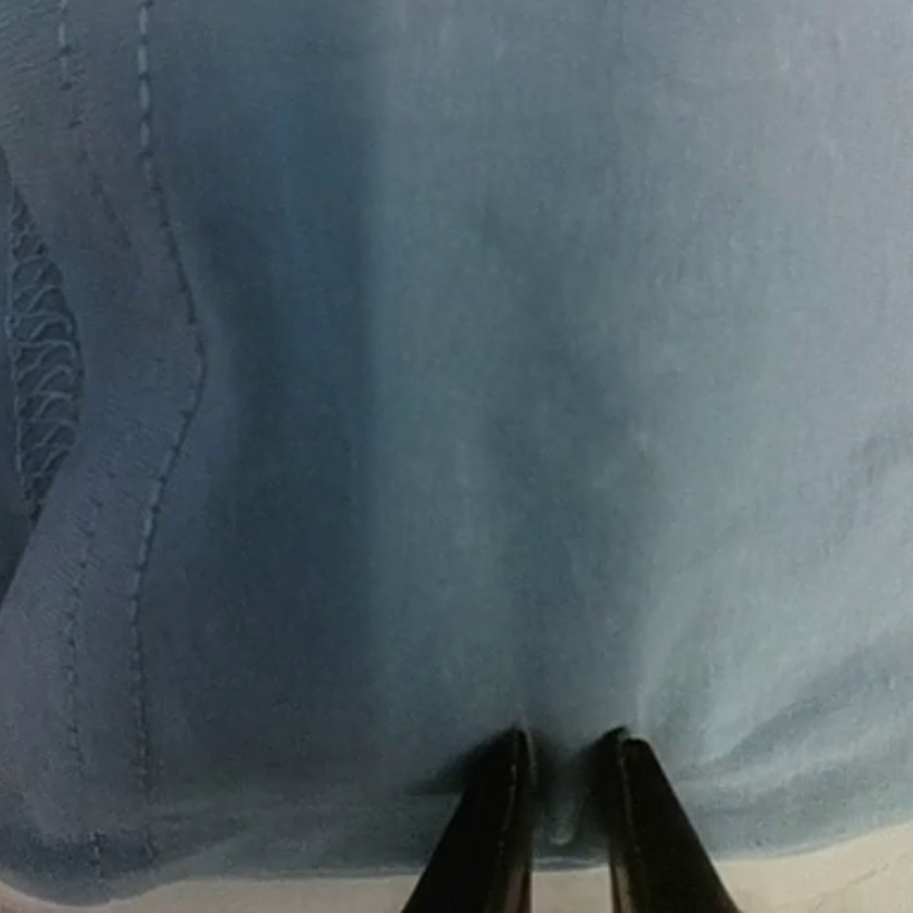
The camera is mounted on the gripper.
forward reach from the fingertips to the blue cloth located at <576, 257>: 1 centimetre.
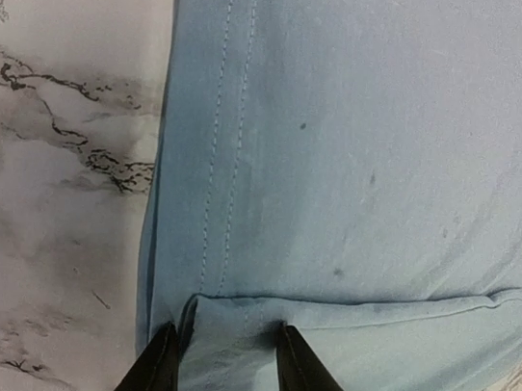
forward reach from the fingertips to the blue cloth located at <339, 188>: 3 centimetres.
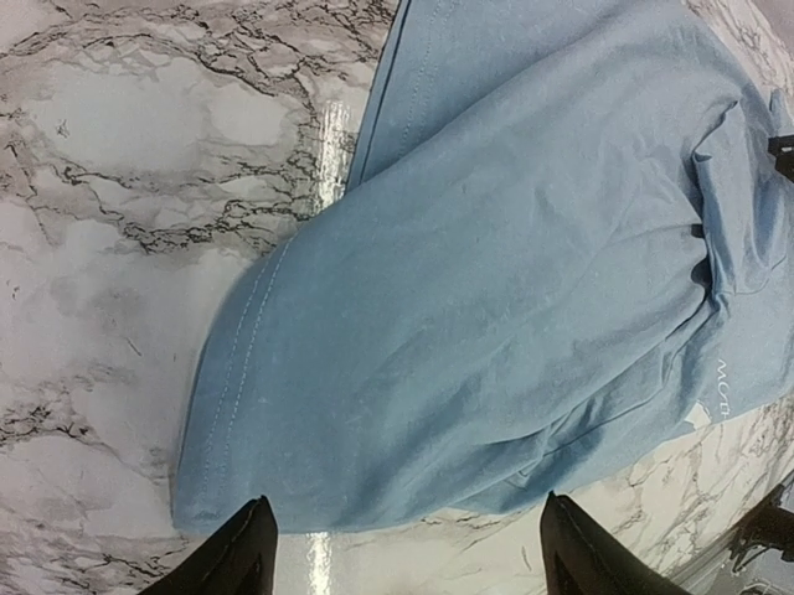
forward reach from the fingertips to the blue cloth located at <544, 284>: 13 centimetres.
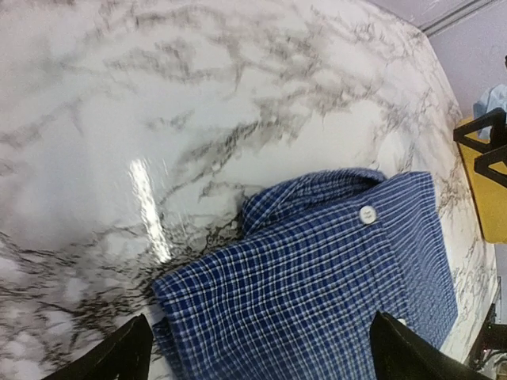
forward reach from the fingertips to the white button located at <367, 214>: 10 centimetres.
